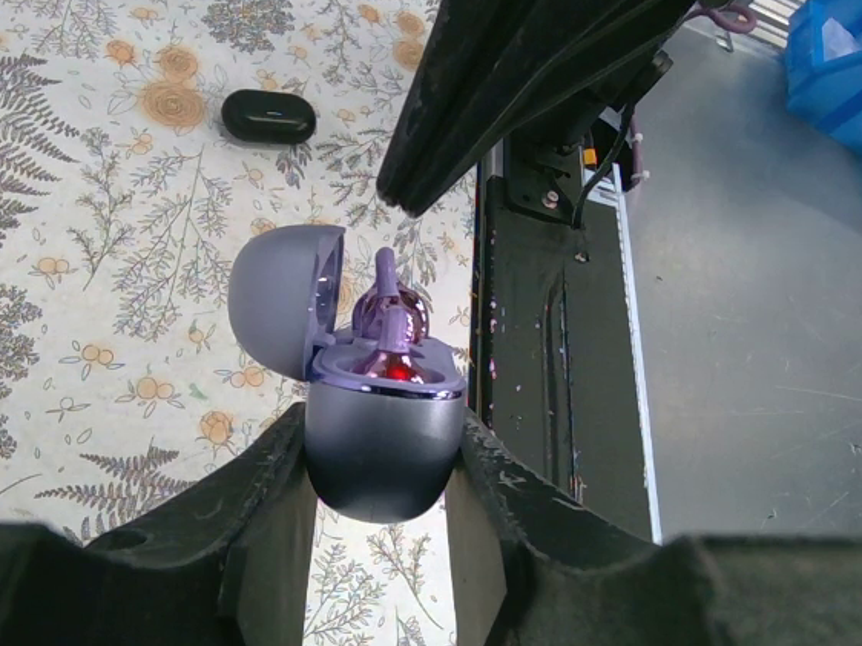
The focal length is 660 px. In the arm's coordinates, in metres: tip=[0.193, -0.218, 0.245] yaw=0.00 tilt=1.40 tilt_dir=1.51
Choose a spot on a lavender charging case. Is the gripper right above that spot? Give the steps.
Lavender charging case: at (384, 425)
Spot straight below the gripper: (380, 419)
Error right in the image ≈ -0.012 m
Error up in the image ≈ -0.018 m
Image right, in the arm's axes = (cos(yaw), sin(yaw)) = (cos(0.00), sin(0.00)) = (1.000, 0.000)
Image up, in the arm's axes = (-sin(yaw), cos(yaw)) = (0.000, 1.000)
Move = error right × image right + error up × image up = -0.012 × (1.000, 0.000) + (-0.018) × (0.000, 1.000) = (-0.012, -0.018) m
New position = tip + move = (0.193, -0.218) + (-0.012, -0.018) = (0.181, -0.236) m
Distance to move = √((-0.012)² + (-0.018)²) = 0.022 m
Lined up (within 0.02 m)? 0.022 ≥ 0.02, so no
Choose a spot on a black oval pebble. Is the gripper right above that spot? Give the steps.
Black oval pebble: at (266, 115)
Spot straight below the gripper: (380, 419)
Error right in the image ≈ -0.021 m
Error up in the image ≈ 0.301 m
Image right, in the arm's axes = (cos(yaw), sin(yaw)) = (cos(0.00), sin(0.00)) = (1.000, 0.000)
Image up, in the arm's axes = (-sin(yaw), cos(yaw)) = (0.000, 1.000)
Move = error right × image right + error up × image up = -0.021 × (1.000, 0.000) + 0.301 × (0.000, 1.000) = (-0.021, 0.301) m
New position = tip + move = (0.193, -0.218) + (-0.021, 0.301) = (0.172, 0.083) m
Distance to move = √((-0.021)² + 0.301²) = 0.302 m
Lined up (within 0.02 m)? 0.302 ≥ 0.02, so no
